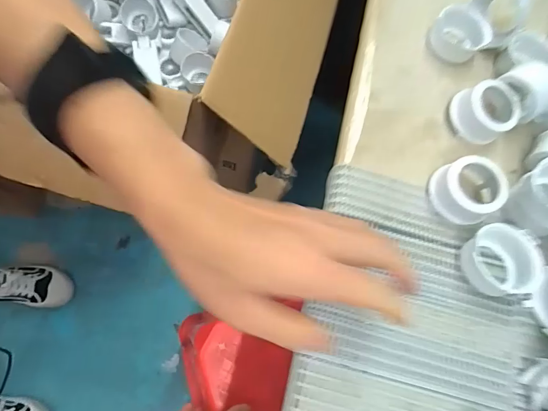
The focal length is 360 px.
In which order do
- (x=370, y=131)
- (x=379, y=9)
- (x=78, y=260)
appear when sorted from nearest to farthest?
(x=370, y=131), (x=379, y=9), (x=78, y=260)

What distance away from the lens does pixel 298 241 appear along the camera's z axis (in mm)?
184

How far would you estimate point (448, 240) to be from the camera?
297 mm

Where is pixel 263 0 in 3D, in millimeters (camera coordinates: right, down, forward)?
(-23, -448, 789)

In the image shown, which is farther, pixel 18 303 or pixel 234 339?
pixel 18 303

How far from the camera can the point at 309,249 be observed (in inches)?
7.23

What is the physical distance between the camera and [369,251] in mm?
198

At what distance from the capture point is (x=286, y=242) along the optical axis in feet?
0.596

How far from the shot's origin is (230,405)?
1.538 feet

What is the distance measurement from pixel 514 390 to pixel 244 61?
89.1cm

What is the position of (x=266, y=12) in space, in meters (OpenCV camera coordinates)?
(-0.016, -0.437, 0.820)

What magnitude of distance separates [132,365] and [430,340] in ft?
2.669

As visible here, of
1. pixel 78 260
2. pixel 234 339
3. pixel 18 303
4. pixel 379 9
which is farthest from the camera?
pixel 78 260

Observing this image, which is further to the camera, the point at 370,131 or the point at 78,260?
the point at 78,260

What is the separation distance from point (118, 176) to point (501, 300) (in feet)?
0.950

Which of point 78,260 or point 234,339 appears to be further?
point 78,260

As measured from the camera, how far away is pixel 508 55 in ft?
1.218

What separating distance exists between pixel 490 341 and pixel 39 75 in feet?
1.092

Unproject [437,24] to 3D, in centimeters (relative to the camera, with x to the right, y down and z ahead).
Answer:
(16.3, -18.1, 36.2)

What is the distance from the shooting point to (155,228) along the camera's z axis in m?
0.176

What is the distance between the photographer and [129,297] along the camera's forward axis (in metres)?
0.923

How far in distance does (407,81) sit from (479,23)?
0.296 ft

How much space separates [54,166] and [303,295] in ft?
1.336
